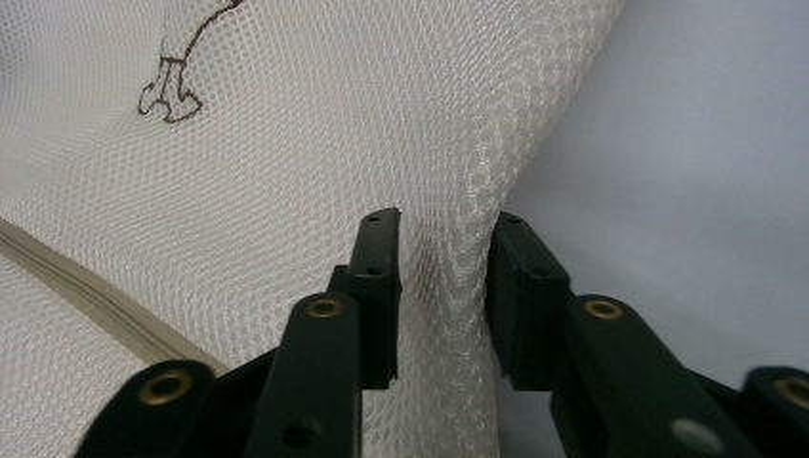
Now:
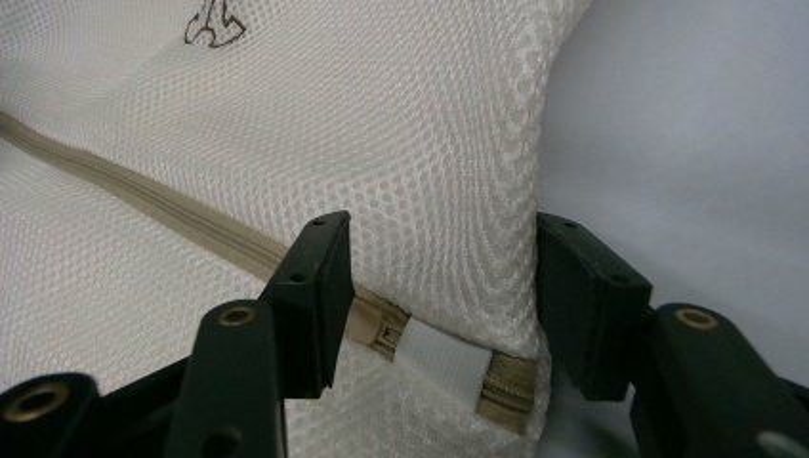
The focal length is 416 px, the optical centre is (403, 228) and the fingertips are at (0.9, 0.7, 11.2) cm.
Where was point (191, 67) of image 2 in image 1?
[143, 144]
